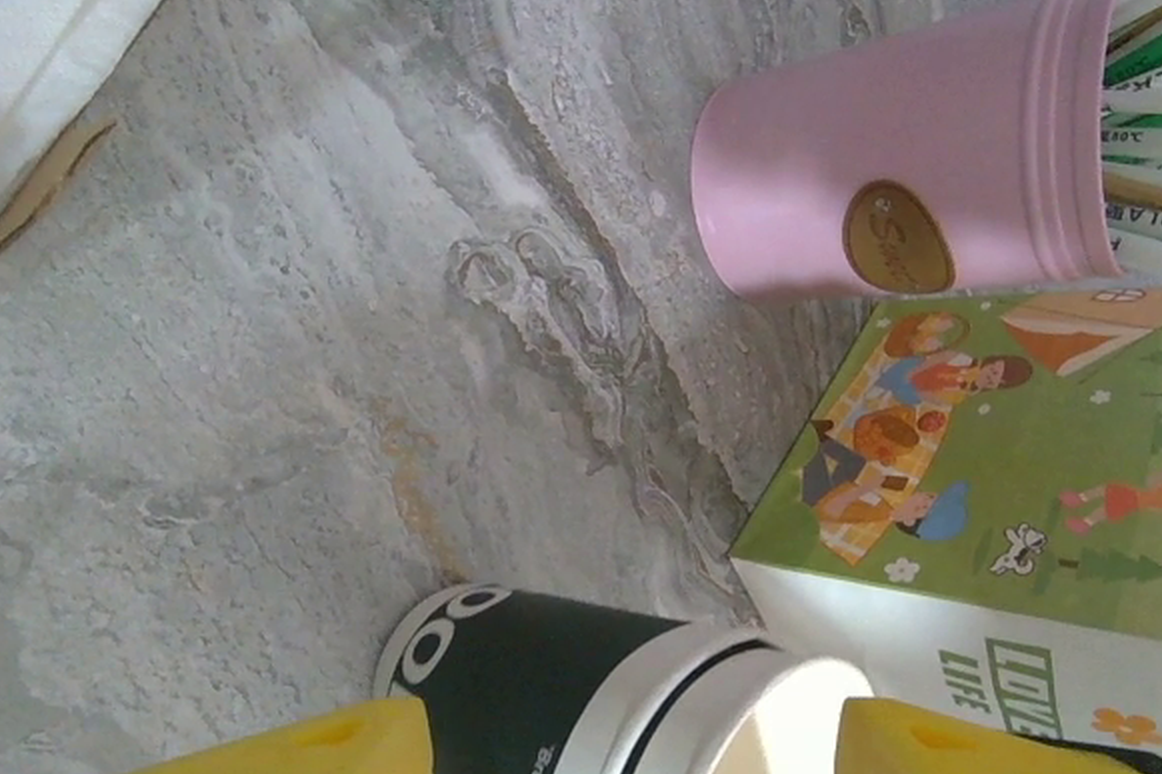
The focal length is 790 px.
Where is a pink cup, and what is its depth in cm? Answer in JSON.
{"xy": [893, 165], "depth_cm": 28.2}
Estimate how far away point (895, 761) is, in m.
0.073
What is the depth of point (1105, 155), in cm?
28.6
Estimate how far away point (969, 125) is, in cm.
26.3
